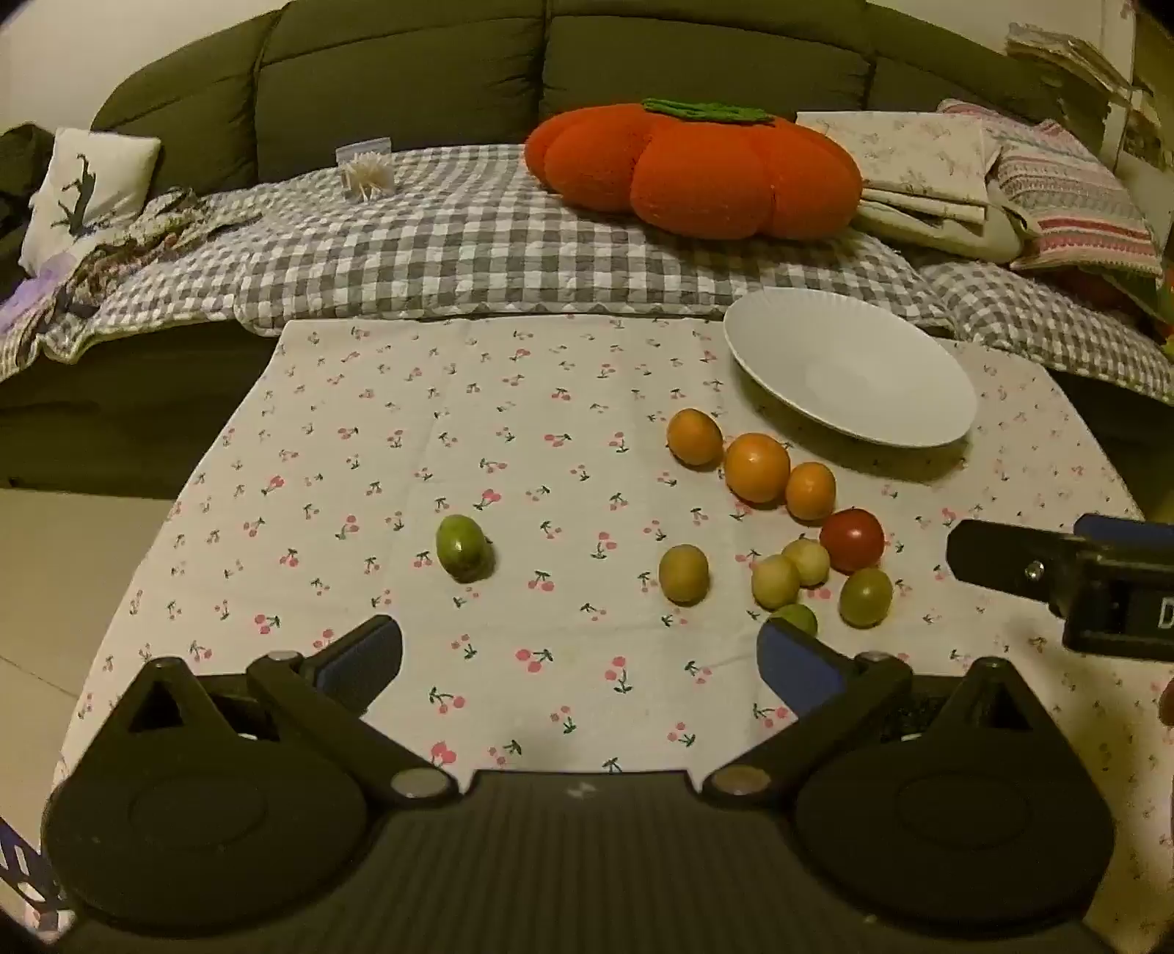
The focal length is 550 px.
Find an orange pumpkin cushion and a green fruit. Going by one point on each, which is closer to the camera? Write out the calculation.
Orange pumpkin cushion: at (776, 177), depth ≈ 41.3 cm
Green fruit: at (462, 548), depth ≈ 27.8 cm
Comparison: 27.8 < 41.3
Closer: green fruit
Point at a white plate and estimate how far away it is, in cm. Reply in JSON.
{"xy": [845, 362], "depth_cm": 42.4}
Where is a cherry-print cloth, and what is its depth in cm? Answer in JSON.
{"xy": [373, 432], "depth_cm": 36.9}
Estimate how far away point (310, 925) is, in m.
0.03
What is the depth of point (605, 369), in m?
0.41
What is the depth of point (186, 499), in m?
0.32
